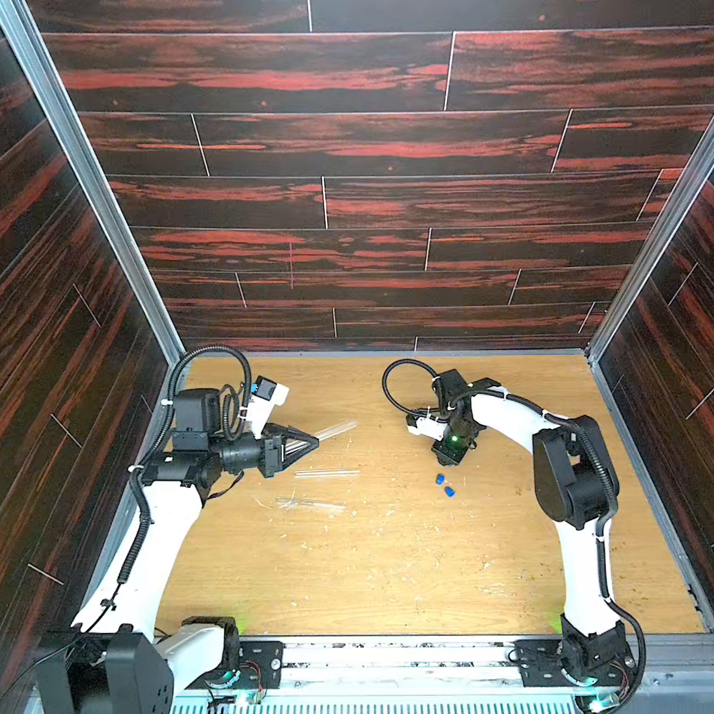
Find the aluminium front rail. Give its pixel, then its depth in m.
(345, 675), 0.751 m
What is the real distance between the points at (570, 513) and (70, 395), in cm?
87.9
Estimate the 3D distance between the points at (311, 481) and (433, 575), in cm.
32.7
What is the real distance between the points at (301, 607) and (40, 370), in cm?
62.0
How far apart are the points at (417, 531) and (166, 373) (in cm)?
82.3
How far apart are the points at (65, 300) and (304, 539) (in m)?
0.643
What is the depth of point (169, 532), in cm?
53.5
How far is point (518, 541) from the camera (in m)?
0.893
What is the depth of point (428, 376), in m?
0.880
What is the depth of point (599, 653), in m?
0.647
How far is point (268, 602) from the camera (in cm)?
82.0
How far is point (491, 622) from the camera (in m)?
0.801
